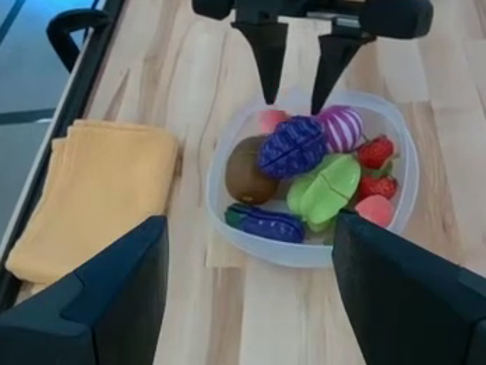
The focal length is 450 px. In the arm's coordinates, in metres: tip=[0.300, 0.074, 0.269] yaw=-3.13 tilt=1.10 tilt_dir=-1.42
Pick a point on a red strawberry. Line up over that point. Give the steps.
Red strawberry: pixel (376, 151)
Going straight down, the gripper lands: below the image
Offset right in the image ≈ 0.082 m
Offset up in the image ≈ 0.207 m
Image right, in the arm's axes = (cos(yaw), sin(yaw)) = (cos(-3.13), sin(-3.13)) = (-1.000, -0.012)
Image up, in the arm's axes = (-sin(yaw), cos(yaw)) = (0.012, -1.000)
Move = offset right × image right + offset up × image up = 0.082 × (-1.000, -0.012) + 0.207 × (0.012, -1.000) = (-0.080, -0.208) m
Goal = tip + move = (0.300, 0.074) + (-0.080, -0.208) = (0.220, -0.134) m
Length of the move = √((-0.080)² + (-0.208)²) = 0.223 m
Already lined up (within 0.02 m)? 0.223 ≥ 0.02, so no
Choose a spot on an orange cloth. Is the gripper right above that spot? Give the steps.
Orange cloth: pixel (109, 176)
Going straight down, the gripper lands: below the image
Offset right in the image ≈ -0.175 m
Offset up in the image ≈ 0.236 m
Image right, in the arm's axes = (cos(yaw), sin(yaw)) = (cos(-3.13), sin(-3.13)) = (-1.000, -0.012)
Image up, in the arm's axes = (-sin(yaw), cos(yaw)) = (0.012, -1.000)
Move = offset right × image right + offset up × image up = -0.175 × (-1.000, -0.012) + 0.236 × (0.012, -1.000) = (0.178, -0.234) m
Goal = tip + move = (0.300, 0.074) + (0.178, -0.234) = (0.478, -0.160) m
Length of the move = √(0.178² + (-0.234)²) = 0.294 m
Lined up (within 0.02 m)? 0.294 ≥ 0.02, so no
